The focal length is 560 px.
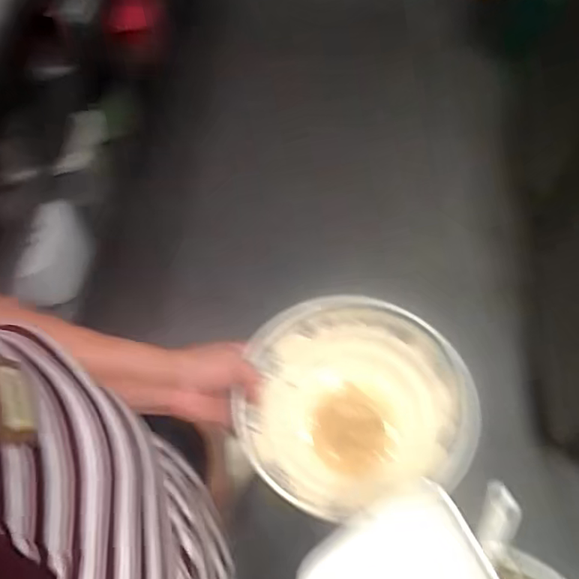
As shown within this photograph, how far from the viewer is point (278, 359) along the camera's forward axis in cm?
57.2

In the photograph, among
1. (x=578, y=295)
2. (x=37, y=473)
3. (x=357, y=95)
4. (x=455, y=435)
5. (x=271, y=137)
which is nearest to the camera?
(x=37, y=473)

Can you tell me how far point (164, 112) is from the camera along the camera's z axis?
170.1cm

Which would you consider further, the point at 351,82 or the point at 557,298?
the point at 351,82

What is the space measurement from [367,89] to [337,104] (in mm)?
100

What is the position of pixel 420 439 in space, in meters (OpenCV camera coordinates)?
(0.135, 0.155, 0.573)

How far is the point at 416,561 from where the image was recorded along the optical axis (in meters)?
0.420

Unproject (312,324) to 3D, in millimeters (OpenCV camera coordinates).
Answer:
(24, 36, 575)

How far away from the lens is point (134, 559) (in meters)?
0.260

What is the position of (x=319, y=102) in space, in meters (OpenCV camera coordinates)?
(0.089, -0.560, 1.664)

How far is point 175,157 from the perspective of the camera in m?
1.769

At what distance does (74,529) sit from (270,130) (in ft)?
5.430

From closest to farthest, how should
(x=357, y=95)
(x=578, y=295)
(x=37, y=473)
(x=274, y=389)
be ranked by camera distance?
1. (x=37, y=473)
2. (x=274, y=389)
3. (x=578, y=295)
4. (x=357, y=95)

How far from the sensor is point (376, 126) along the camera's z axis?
1.483 metres

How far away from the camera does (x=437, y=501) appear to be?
0.420 m

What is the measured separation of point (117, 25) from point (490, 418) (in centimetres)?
164.5

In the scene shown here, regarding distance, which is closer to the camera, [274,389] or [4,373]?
[4,373]

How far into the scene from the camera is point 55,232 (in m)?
1.276

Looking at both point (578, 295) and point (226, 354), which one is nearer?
point (226, 354)

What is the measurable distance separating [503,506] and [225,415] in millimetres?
245

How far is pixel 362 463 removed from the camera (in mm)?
557

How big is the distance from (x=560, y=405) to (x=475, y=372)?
0.670 feet

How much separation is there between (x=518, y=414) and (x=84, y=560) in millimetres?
1315
